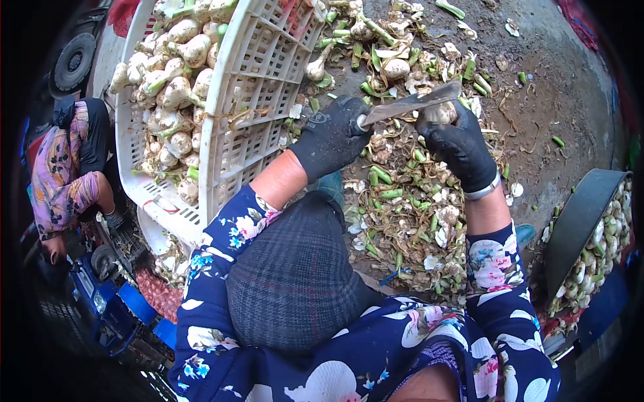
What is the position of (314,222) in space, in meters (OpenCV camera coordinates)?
(-0.030, 0.027, 0.281)

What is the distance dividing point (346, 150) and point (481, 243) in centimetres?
21.9

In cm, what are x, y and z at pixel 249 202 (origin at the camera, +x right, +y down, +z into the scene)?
(-10.6, -0.1, 23.7)

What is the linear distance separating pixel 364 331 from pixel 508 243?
0.22 m

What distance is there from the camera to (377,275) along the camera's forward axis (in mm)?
648

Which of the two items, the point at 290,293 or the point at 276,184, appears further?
the point at 276,184

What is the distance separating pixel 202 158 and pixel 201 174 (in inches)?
0.85

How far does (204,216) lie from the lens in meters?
0.26

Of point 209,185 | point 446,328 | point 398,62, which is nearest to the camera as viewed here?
point 446,328

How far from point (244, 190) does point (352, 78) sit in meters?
0.33

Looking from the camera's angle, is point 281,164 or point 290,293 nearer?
point 290,293

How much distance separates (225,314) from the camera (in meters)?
0.15

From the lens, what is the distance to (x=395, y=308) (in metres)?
0.21

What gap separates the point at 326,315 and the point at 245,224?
0.14 metres

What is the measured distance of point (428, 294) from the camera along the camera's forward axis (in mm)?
622

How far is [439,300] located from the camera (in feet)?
2.10

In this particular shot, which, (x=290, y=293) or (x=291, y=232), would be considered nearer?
(x=290, y=293)

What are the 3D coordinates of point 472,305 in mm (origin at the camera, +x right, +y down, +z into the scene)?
(203, 154, 230)

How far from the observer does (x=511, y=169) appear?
1.303 ft

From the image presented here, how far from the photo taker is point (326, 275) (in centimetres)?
19.5

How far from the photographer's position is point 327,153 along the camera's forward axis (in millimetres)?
237

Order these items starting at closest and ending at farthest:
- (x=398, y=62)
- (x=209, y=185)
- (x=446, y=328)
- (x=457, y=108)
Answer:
(x=446, y=328), (x=457, y=108), (x=209, y=185), (x=398, y=62)

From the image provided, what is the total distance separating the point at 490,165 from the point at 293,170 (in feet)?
0.79
